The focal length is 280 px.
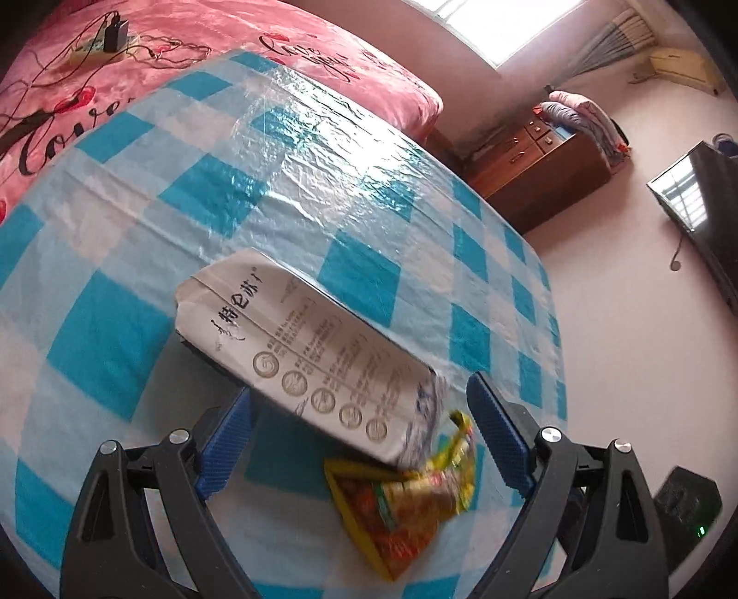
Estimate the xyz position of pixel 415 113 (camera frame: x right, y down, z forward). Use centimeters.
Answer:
(16.5, -61.3, 76.4)

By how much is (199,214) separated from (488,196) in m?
1.508

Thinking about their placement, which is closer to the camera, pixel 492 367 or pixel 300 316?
pixel 300 316

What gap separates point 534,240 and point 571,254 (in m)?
0.296

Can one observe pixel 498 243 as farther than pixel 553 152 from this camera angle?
No

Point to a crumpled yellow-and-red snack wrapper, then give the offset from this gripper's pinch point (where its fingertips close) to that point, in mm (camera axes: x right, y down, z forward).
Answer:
(406,502), offset (20, 59, -24)

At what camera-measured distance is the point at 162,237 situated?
0.123 meters

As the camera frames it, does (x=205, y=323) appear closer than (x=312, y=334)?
Yes

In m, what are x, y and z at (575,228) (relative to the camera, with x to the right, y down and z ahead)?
(0.997, -0.346, 1.036)

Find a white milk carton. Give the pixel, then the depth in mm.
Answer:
[304, 357], 115 mm

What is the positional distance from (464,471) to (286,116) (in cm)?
31.3

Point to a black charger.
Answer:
(113, 32)

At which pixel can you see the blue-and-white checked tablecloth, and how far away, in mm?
(138, 257), 111 mm

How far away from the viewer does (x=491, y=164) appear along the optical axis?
5.234 feet

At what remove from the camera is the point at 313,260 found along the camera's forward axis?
0.571 ft

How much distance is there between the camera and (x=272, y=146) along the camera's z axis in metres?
0.195

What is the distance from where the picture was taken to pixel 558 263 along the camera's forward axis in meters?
1.031

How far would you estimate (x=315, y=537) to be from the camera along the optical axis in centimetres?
10.4

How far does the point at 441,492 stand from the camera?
0.358ft

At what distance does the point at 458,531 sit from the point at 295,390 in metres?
0.164

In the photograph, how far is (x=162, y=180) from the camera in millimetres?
132
